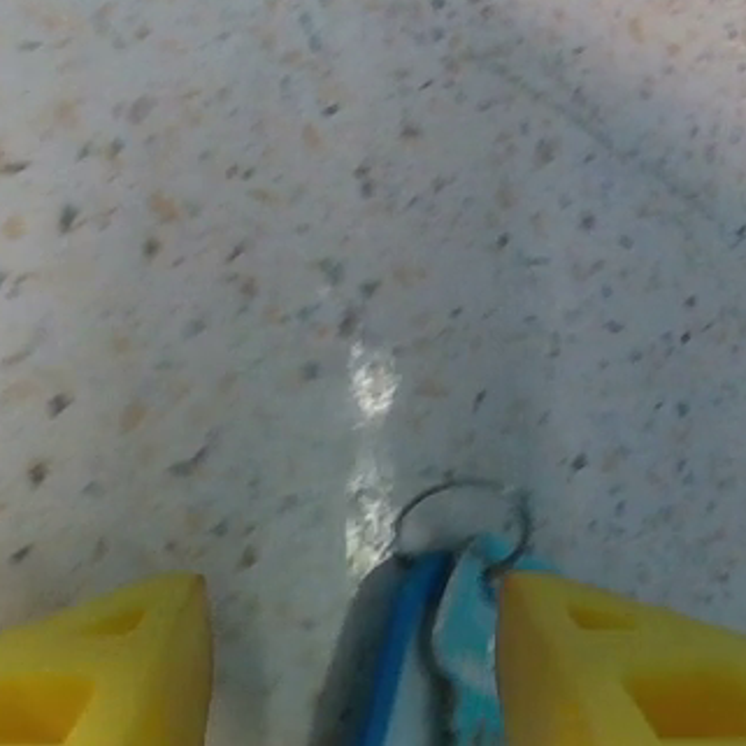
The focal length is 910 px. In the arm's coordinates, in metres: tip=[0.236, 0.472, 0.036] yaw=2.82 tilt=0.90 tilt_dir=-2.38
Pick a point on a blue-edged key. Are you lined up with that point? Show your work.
Blue-edged key: at (403, 714)
Going straight down, the gripper lands at: (262, 610)
Offset right in the image ≈ 0.018 m
Offset up in the image ≈ -0.012 m
Image right, in the arm's axes = (cos(yaw), sin(yaw)) = (cos(2.82), sin(2.82)) = (-0.949, 0.316)
Image up, in the arm's axes = (-sin(yaw), cos(yaw)) = (-0.316, -0.949)
Move = offset right · image right + offset up · image up = 0.018 · (-0.949, 0.316) + (-0.012) · (-0.316, -0.949) = (-0.013, 0.017) m
Target = tip + move = (0.236, 0.472) + (-0.013, 0.017) = (0.223, 0.489) m
Length of the move = √((-0.013)² + 0.017²) = 0.021 m
Lined up (within 0.02 m)? 0.021 ≥ 0.02, so no
